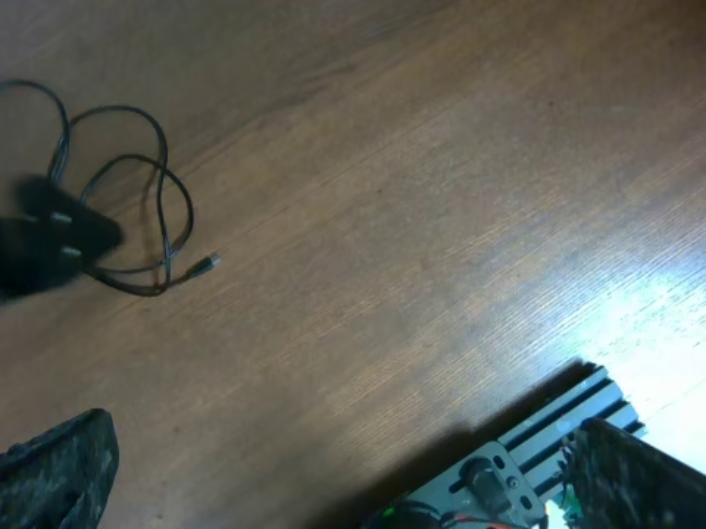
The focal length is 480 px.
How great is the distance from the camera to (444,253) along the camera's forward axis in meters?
0.40

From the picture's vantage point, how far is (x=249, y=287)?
406 millimetres

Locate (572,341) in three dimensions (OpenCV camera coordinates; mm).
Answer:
(180, 63, 392)

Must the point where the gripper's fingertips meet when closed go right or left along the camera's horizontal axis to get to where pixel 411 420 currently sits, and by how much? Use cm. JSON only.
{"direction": "right", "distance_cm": 4.8}

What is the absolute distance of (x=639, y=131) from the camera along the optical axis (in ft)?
1.34

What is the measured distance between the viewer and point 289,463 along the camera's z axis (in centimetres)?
39.0

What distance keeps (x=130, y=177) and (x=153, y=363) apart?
0.17 m

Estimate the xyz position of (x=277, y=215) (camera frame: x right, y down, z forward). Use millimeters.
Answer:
(-65, -42, 411)

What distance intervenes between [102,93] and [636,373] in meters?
0.52

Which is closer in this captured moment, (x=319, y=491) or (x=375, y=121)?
(x=319, y=491)

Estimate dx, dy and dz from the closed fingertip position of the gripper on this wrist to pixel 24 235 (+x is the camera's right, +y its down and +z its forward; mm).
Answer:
(-185, -51, 172)

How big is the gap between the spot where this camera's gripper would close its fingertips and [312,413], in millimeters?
313

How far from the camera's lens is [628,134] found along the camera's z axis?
40.7cm

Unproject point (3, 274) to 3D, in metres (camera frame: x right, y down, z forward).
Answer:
(-0.191, 0.005, 0.256)

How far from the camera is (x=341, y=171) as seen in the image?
41.3 centimetres

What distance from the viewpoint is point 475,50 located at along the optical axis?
419mm

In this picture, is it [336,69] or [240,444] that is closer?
[240,444]

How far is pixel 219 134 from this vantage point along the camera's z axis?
420 millimetres

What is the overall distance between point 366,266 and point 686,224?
0.27 meters

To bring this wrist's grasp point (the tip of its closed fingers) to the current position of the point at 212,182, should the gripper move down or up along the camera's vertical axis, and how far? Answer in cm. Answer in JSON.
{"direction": "up", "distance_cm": 10.6}

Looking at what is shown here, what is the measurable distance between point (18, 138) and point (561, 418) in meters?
0.52

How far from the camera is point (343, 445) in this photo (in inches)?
15.36

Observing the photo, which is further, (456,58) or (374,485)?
(456,58)

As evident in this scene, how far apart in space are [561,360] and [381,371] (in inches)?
5.78

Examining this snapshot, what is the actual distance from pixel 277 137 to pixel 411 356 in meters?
0.22
